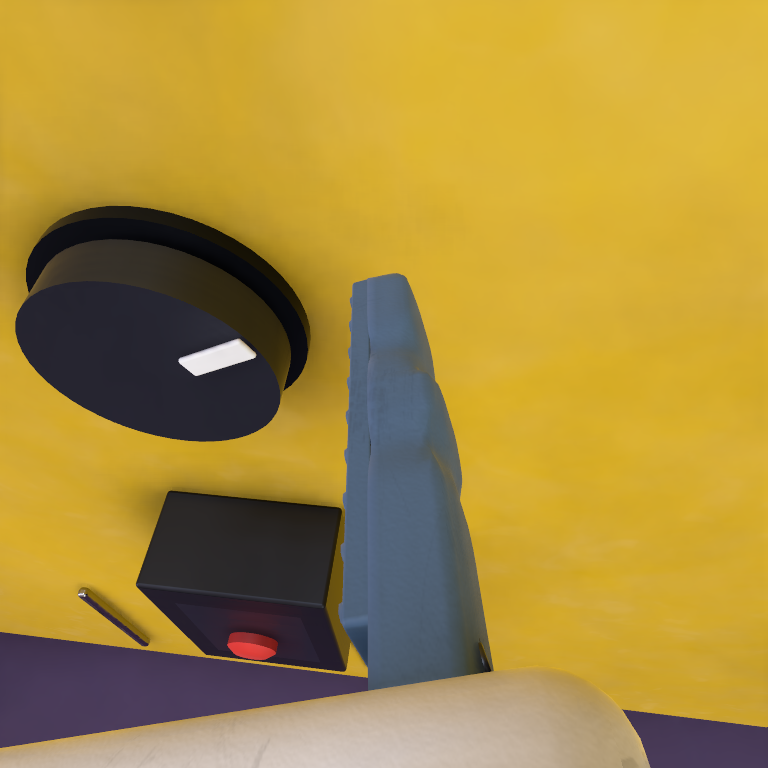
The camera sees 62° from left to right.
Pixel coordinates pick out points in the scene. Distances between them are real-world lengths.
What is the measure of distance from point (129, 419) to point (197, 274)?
7.4 cm

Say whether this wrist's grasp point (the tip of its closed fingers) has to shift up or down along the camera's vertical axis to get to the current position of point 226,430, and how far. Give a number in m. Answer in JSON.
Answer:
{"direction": "down", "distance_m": 0.028}

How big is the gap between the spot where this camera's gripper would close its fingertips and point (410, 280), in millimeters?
55

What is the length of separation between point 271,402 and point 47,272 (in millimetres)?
73

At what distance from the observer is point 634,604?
1.248ft

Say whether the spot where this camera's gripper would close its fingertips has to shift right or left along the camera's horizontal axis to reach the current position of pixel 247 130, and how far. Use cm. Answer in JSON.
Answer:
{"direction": "left", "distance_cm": 2.8}

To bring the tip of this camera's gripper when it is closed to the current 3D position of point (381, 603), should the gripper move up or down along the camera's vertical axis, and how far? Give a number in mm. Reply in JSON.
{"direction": "down", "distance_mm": 37}

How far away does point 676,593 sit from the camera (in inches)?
14.11

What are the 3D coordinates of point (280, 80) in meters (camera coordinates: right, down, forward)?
(-0.023, -0.067, 0.142)

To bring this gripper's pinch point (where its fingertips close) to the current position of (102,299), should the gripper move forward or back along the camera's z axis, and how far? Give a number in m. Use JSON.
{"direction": "forward", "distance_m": 0.036}

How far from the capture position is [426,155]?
15.3 centimetres

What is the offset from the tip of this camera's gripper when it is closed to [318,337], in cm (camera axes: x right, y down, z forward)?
(-1.8, -0.3, 7.7)

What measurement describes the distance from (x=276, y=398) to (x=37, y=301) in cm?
7.2

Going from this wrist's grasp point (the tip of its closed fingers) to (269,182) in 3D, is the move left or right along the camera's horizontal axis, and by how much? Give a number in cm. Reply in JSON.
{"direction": "left", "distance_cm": 2.5}

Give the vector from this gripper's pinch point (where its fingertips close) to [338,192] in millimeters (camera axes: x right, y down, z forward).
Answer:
(-7, -36, 28)

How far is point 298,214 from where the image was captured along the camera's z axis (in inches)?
6.76

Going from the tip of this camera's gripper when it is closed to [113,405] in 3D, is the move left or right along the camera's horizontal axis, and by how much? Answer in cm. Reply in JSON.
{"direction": "left", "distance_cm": 8.7}

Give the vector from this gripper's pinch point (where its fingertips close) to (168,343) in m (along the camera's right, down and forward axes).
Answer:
(-0.058, 0.001, 0.049)

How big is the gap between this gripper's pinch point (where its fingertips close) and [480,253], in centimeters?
5.5

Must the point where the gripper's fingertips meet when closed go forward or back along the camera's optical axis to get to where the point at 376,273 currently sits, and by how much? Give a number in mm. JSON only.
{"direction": "forward", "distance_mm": 50}
